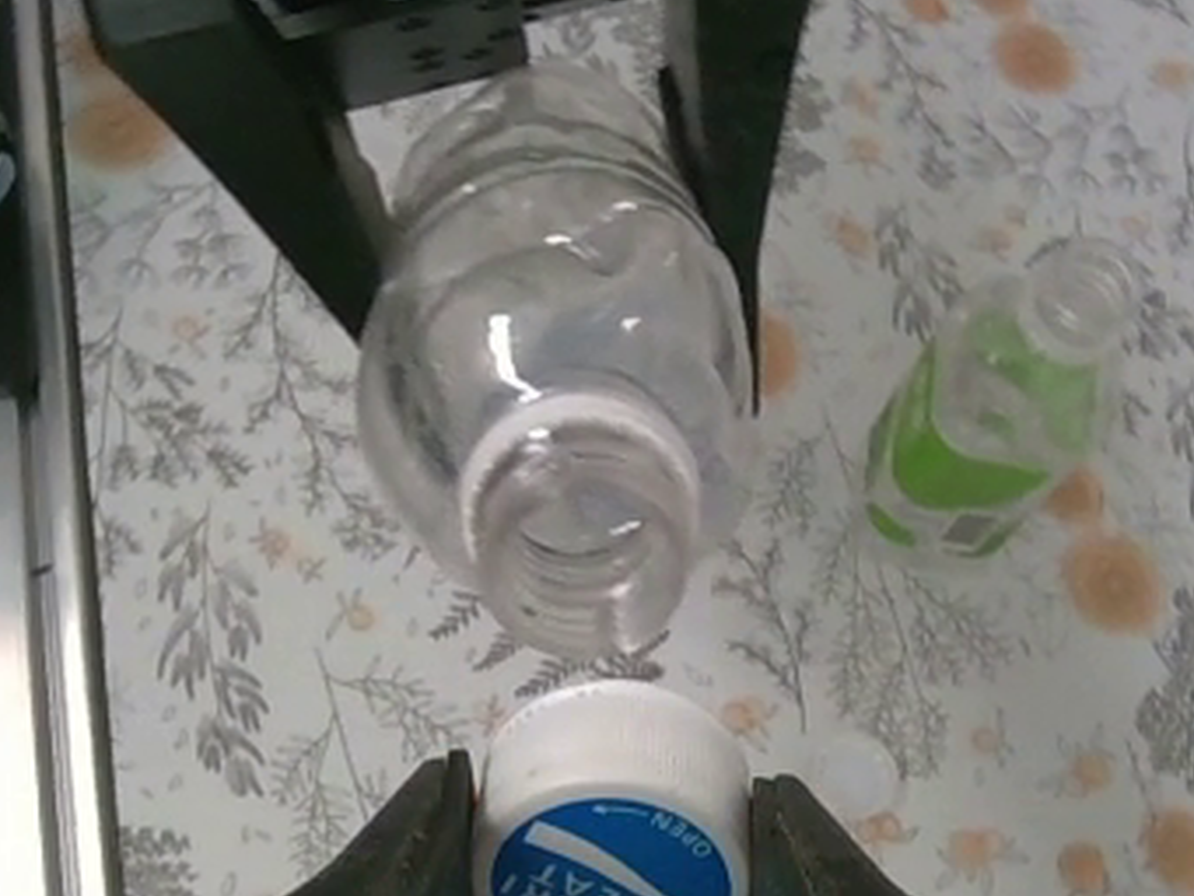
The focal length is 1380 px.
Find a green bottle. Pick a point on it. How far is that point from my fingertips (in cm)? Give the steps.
Where the fingertips would meet: pixel (617, 802), depth ≈ 14.9 cm
Green bottle: pixel (978, 439), depth ≈ 43.7 cm
Ahead = object depth - fingertip depth = 43.7 - 14.9 = 28.8 cm
Right of the fingertips ≈ 11.1 cm
Down from the fingertips ≈ -7.8 cm
Distance = sqrt(ahead^2 + right^2 + down^2) = sqrt(28.8^2 + 11.1^2 + (-7.8)^2) = 31.8 cm
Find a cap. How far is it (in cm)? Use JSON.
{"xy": [611, 869], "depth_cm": 13.9}
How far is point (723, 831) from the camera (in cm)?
13.9
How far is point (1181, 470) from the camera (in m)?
0.566
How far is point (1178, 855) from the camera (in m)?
0.507
